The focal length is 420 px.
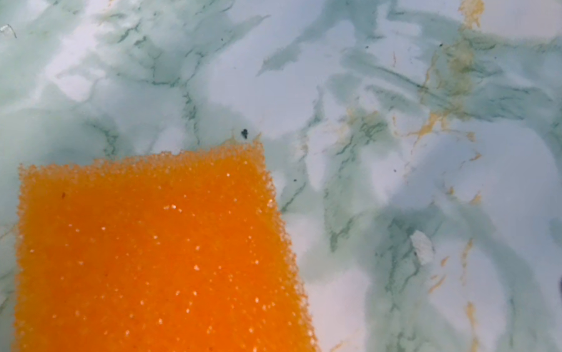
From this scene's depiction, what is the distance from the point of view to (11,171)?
0.12 metres

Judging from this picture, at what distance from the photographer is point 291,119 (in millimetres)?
161

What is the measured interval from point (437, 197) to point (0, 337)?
0.466 feet

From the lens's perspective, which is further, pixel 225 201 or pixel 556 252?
pixel 556 252

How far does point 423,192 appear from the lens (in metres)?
0.16

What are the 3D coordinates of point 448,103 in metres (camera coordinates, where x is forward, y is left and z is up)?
(0.184, -0.062, 0.024)

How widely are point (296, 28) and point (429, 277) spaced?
108mm

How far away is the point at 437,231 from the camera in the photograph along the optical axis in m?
0.15

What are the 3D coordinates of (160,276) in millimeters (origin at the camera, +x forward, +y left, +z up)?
(86, 26, -20)

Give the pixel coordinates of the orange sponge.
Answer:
(165, 317)

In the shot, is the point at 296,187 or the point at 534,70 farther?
the point at 534,70

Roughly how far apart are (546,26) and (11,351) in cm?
24.9

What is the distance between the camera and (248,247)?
3.81 inches

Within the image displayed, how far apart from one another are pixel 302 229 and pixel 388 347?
0.04m

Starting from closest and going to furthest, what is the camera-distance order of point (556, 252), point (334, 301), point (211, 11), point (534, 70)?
point (334, 301) < point (556, 252) < point (211, 11) < point (534, 70)

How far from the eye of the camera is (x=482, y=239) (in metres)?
0.15

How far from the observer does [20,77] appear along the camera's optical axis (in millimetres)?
143

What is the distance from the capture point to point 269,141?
153 millimetres
